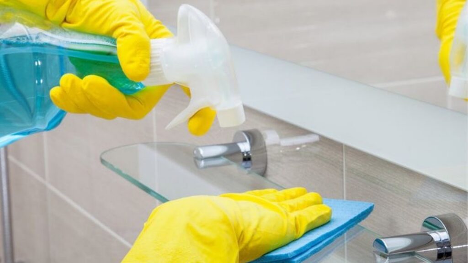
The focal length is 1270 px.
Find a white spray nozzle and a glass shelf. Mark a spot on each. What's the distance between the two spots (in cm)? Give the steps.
White spray nozzle: at (198, 68), depth: about 96.5 cm
Glass shelf: at (217, 180), depth: about 116.9 cm
Gap across the image: about 9.3 cm
Depth gap = 116.9 - 96.5 = 20.4 cm
Straight-line distance = sqrt(gap across the image^2 + depth gap^2) = sqrt(9.3^2 + 20.4^2) = 22.4 cm
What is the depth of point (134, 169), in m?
1.21
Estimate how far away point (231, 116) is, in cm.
96.7
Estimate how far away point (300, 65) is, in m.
1.28
